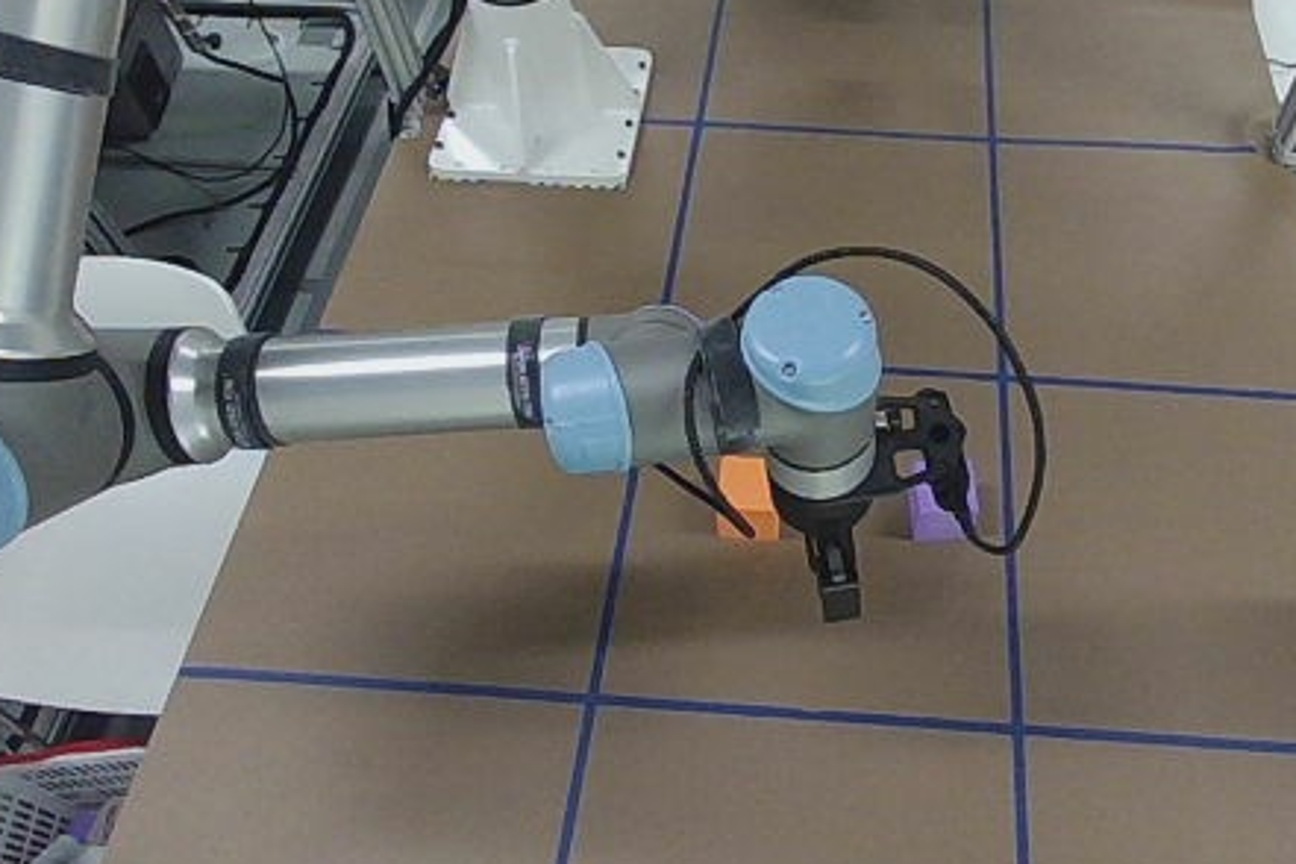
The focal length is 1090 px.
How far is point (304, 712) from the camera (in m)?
1.009
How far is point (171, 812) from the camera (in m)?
0.958
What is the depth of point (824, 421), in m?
0.623
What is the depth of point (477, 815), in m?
0.959
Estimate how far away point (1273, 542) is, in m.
1.115
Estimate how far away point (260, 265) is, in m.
2.275
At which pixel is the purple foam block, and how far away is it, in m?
(936, 527), 1.100 m
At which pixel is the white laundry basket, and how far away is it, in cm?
(13, 806), 161.9 cm
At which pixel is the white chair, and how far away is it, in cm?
(101, 606), 148.2 cm
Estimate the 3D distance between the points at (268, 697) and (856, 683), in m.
0.551
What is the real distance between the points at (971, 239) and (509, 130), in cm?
62.0
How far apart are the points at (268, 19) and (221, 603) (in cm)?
219.2
